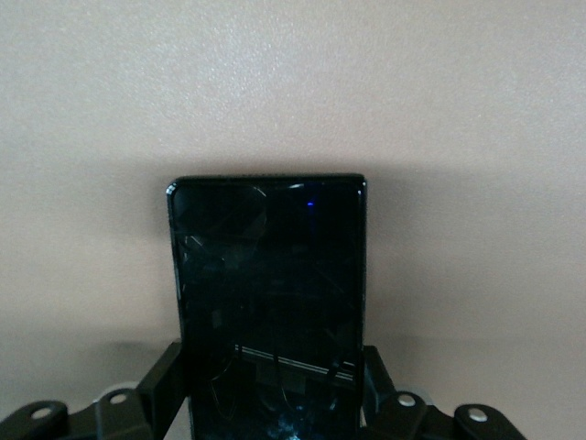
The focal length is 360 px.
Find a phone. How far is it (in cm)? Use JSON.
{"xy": [269, 247], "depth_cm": 12.6}
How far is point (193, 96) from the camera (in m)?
0.124
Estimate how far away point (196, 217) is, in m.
0.126
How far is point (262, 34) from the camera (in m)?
0.120
